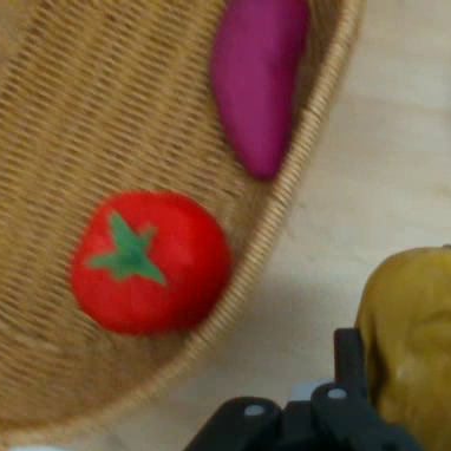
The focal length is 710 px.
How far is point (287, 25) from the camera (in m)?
0.374
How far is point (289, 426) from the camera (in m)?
0.145
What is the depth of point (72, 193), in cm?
42.4
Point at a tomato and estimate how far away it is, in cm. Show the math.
Pixel: (152, 260)
Edges: (72, 262), (230, 262)
Span in the image = 230 − 72 = 158 px
Real span ≈ 7.6 cm
Depth = focal length × real span ÷ span in the image = 710 × 7.6 ÷ 158 = 34.2 cm
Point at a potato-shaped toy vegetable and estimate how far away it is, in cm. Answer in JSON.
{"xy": [449, 324], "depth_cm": 17.6}
